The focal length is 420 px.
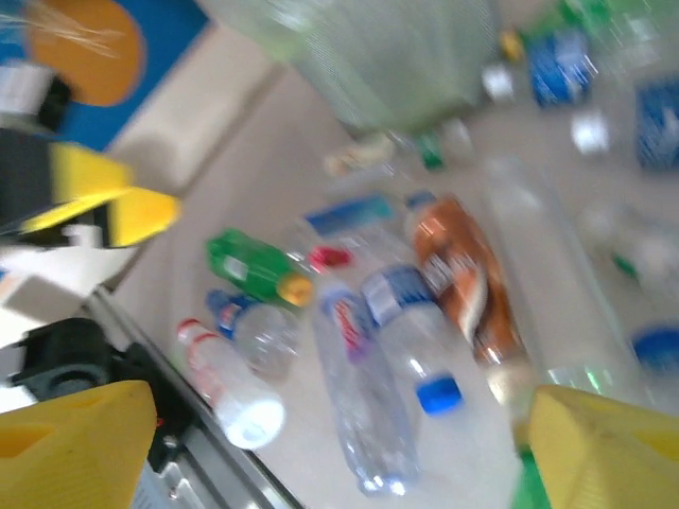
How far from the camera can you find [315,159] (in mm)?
584

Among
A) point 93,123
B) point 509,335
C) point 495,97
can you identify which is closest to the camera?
point 509,335

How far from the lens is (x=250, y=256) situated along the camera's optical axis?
1.487ft

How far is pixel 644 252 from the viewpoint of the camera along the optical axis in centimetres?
26.8

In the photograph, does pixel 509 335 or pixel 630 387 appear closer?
pixel 630 387

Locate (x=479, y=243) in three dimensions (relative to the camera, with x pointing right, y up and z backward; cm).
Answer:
(11.1, 0.9, -32.6)

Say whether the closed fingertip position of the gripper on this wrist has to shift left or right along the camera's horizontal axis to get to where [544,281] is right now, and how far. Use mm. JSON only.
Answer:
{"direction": "right", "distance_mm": 139}

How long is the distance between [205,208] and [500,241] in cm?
49.8

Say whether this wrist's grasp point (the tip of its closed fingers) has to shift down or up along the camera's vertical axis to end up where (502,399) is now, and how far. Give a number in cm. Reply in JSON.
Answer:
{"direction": "down", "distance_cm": 6.8}

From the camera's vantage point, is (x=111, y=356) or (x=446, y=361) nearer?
(x=446, y=361)

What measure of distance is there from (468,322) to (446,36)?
0.265 meters

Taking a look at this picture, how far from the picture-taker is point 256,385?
0.376 meters

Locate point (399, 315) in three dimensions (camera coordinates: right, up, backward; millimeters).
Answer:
(48, -47, -324)

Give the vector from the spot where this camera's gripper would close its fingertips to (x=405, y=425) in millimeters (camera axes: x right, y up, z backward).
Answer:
(51, -98, -225)

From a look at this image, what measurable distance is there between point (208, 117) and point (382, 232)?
1.750ft

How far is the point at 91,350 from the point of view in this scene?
0.420 m

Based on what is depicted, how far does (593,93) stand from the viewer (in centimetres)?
38.9

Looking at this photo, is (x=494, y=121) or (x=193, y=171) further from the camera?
(x=193, y=171)

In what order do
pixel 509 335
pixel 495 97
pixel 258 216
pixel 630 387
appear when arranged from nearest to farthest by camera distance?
1. pixel 630 387
2. pixel 509 335
3. pixel 495 97
4. pixel 258 216

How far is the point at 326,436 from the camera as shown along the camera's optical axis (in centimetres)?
36.3

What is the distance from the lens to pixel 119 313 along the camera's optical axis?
2.151 feet

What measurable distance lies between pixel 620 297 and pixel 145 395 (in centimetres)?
29.2

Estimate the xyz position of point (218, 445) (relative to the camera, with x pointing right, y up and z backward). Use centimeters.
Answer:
(-12.2, -19.5, -42.2)

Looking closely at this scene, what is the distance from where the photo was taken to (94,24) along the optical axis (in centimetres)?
62.1

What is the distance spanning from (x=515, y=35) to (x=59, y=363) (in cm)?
56.3

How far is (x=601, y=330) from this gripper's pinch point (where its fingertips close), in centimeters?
22.1

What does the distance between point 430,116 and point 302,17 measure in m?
0.170
